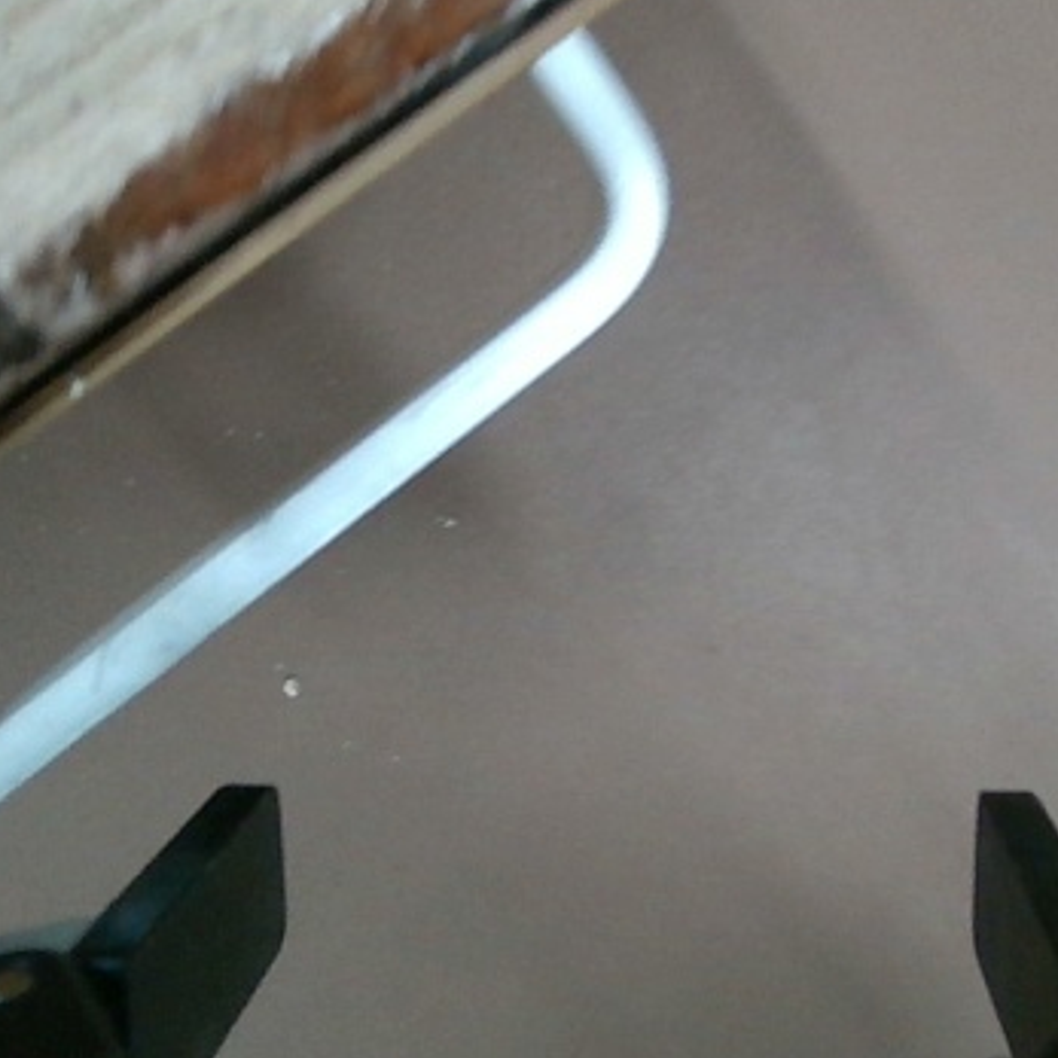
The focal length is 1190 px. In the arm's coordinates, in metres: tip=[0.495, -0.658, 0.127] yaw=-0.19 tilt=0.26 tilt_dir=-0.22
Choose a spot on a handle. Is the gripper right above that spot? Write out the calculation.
Handle: pixel (327, 525)
Going straight down, the gripper lands at: (523, 613)
Gap right in the image ≈ -0.046 m
Gap up in the image ≈ 0.027 m
Image right, in the arm's axes = (cos(yaw), sin(yaw)) = (cos(-0.19), sin(-0.19)) = (0.982, -0.189)
Image up, in the arm's axes = (-sin(yaw), cos(yaw)) = (0.189, 0.982)
Move = gap right · image right + gap up · image up = -0.046 · (0.982, -0.189) + 0.027 · (0.189, 0.982) = (-0.040, 0.035) m
Goal = tip + move = (0.495, -0.658) + (-0.040, 0.035) = (0.455, -0.623) m
Length of the move = √((-0.040)² + 0.035²) = 0.053 m
Lined up (within 0.02 m)? 0.053 ≥ 0.02, so no
